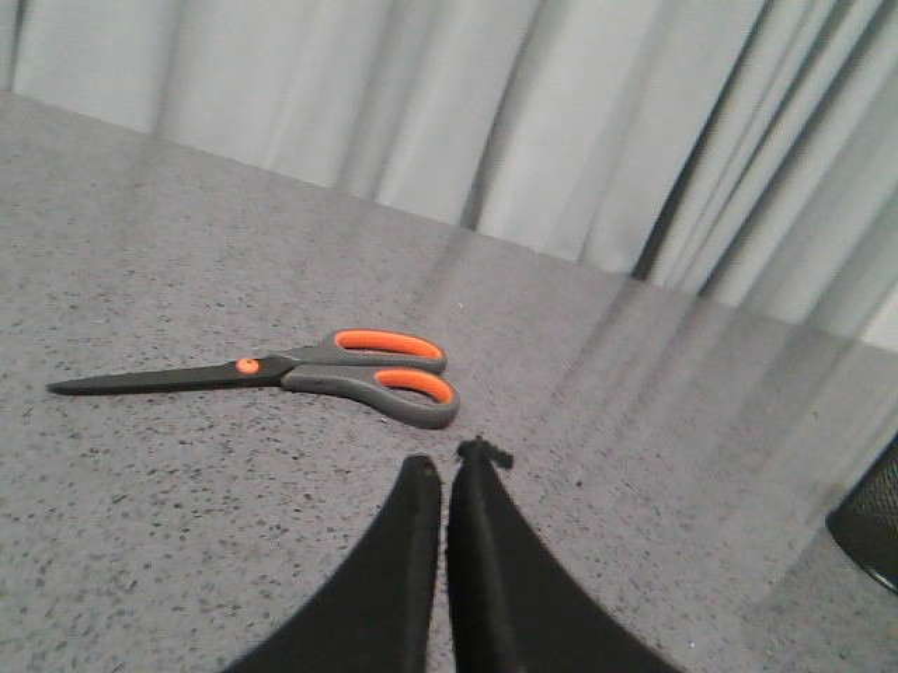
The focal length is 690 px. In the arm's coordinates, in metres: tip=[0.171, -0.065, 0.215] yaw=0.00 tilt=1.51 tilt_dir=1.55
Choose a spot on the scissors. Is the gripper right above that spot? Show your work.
Scissors: pixel (281, 377)
Going straight down, the gripper lands: below the image
Error right in the image ≈ -0.038 m
Error up in the image ≈ 0.196 m
Image right, in the arm's axes = (cos(yaw), sin(yaw)) = (cos(0.00), sin(0.00)) = (1.000, 0.000)
Image up, in the arm's axes = (-sin(yaw), cos(yaw)) = (0.000, 1.000)
Move = error right * image right + error up * image up = -0.038 * (1.000, 0.000) + 0.196 * (0.000, 1.000) = (-0.038, 0.196) m
Target = tip + move = (0.171, -0.065) + (-0.038, 0.196) = (0.133, 0.131) m
Length of the move = sqrt((-0.038)^2 + 0.196^2) = 0.200 m
Lined up (within 0.02 m)? 0.200 >= 0.02, so no
